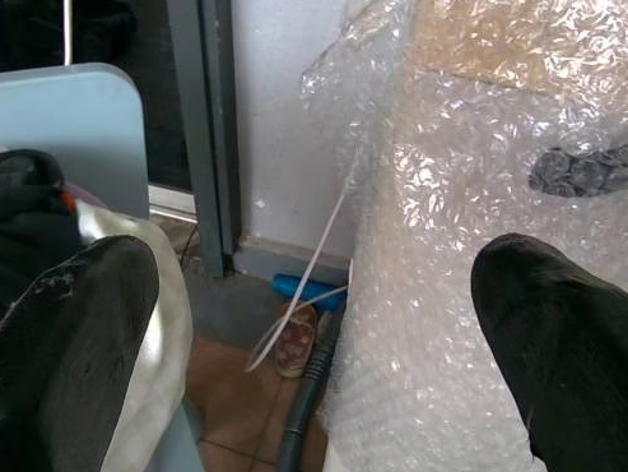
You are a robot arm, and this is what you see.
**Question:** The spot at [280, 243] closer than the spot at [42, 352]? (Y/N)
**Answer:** N

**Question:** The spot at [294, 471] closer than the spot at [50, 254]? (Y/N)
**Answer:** N

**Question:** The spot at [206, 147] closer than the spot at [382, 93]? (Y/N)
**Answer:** N

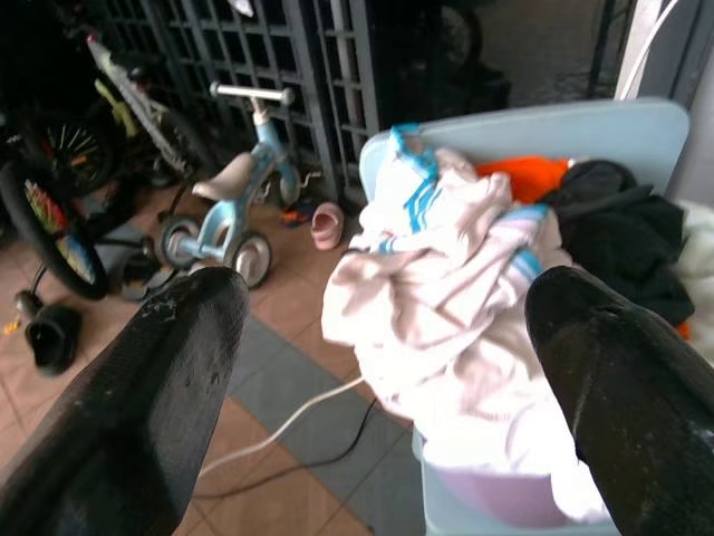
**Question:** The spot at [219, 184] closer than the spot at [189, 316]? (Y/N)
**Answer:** N

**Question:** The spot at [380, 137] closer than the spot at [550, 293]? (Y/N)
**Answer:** N

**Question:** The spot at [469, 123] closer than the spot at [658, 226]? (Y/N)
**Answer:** N

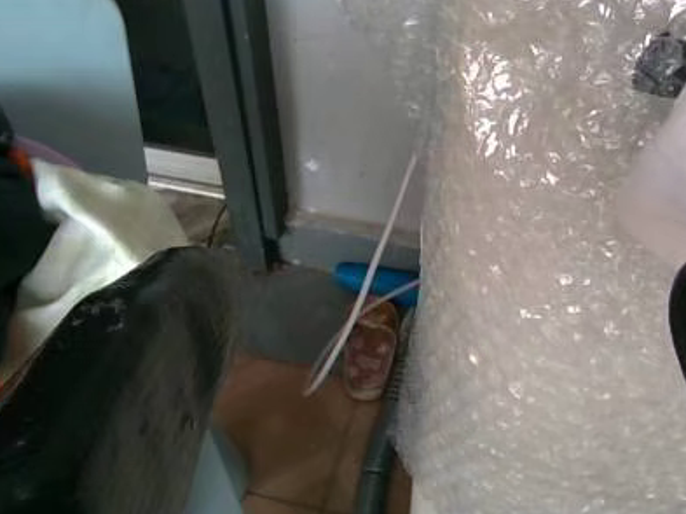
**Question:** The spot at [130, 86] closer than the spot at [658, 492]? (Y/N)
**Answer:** N

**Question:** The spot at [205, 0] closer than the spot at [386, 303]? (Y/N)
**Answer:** Y

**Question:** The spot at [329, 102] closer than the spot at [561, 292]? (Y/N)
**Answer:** N

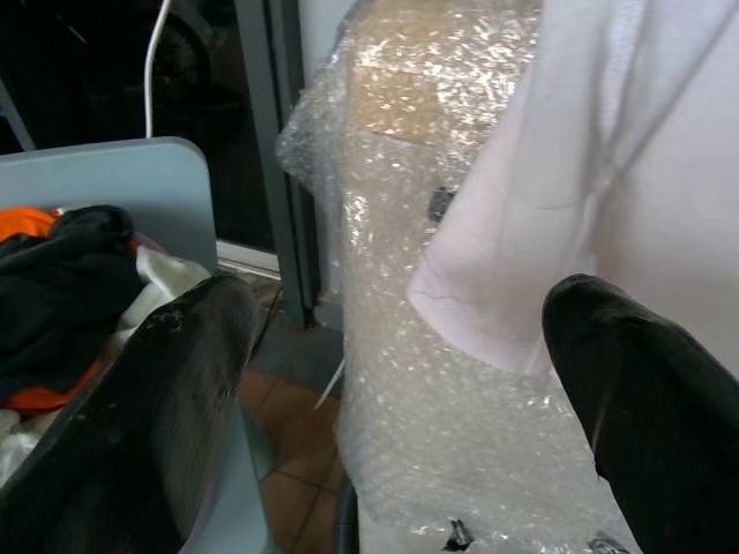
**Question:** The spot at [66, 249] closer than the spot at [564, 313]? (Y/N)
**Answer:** N

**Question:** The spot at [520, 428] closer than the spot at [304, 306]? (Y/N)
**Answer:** Y

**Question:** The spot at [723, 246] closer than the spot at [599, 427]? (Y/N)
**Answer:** N

